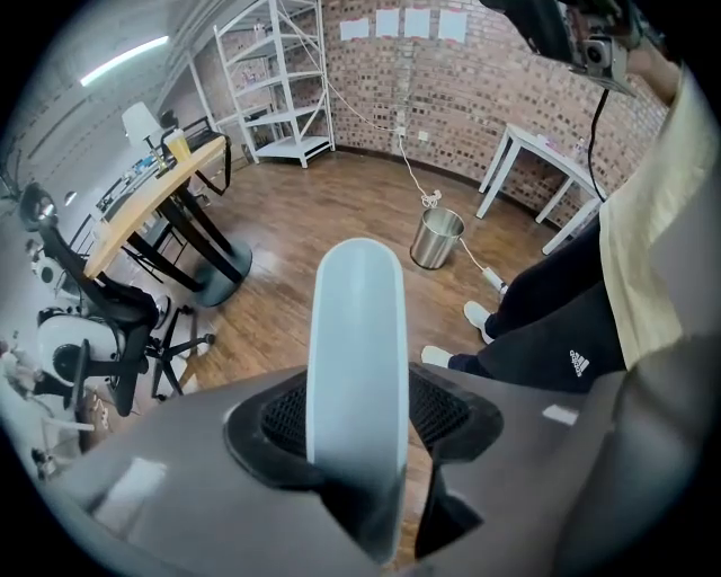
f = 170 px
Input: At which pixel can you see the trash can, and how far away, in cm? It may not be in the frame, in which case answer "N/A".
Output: (435, 237), 78 cm
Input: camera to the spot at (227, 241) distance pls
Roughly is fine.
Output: 111 cm.
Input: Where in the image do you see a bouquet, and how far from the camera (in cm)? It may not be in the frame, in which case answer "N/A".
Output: N/A
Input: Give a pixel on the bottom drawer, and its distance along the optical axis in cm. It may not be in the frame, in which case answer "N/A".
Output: N/A
